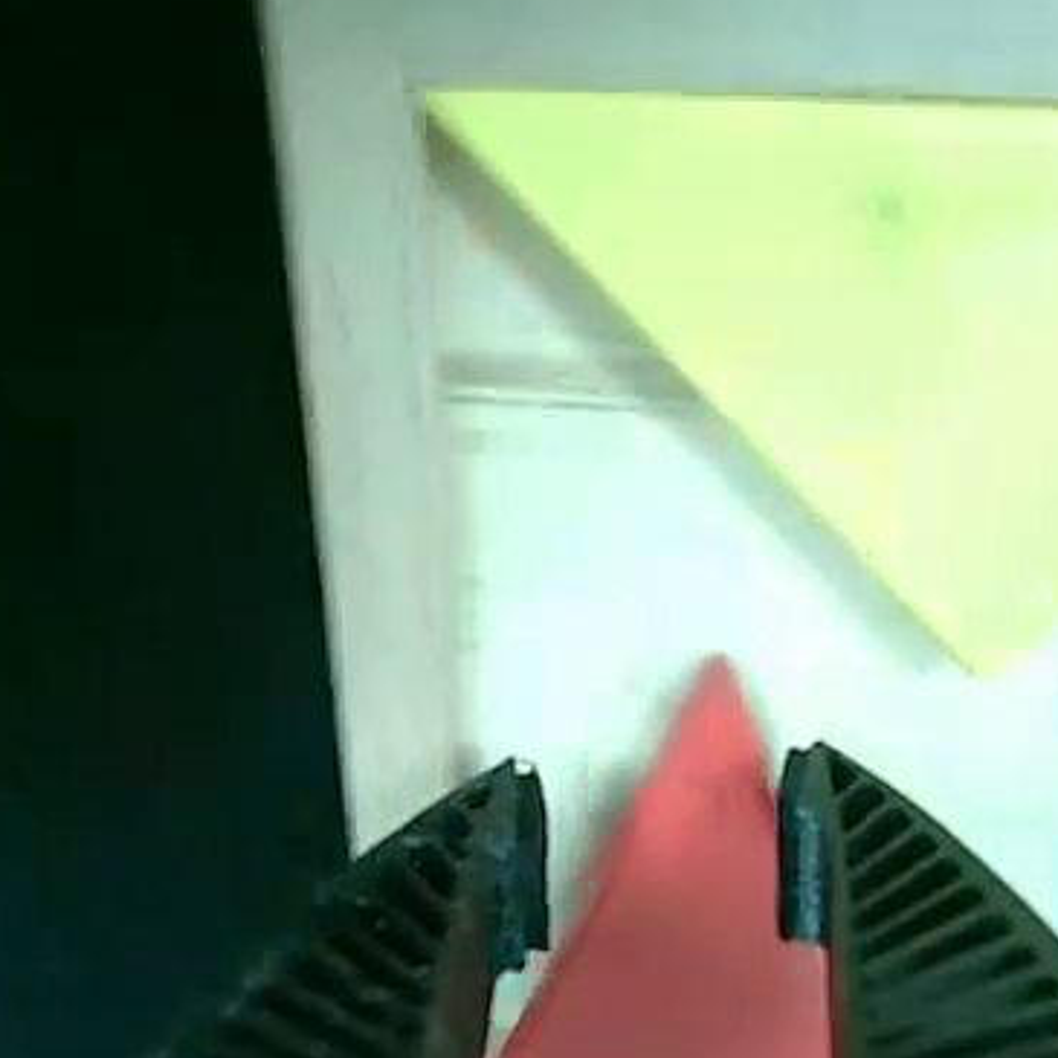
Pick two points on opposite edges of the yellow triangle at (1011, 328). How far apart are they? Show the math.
Actual size ≈ 5.4 cm
Opposite edges: (998, 663), (1020, 109)
Size in the image = √((1020 − 998)² + (663 − 109)²) = 554 px
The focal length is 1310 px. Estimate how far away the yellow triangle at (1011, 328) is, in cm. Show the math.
Depth = focal length × actual size ÷ size in the image = 1310 × 5.4 ÷ 554 = 12.8 cm
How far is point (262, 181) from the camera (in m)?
0.12
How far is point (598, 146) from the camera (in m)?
0.12
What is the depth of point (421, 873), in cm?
11.5
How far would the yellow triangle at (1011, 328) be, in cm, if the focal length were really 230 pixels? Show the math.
Depth = focal length × actual size ÷ size in the image = 230 × 5.4 ÷ 554 = 2.2 cm
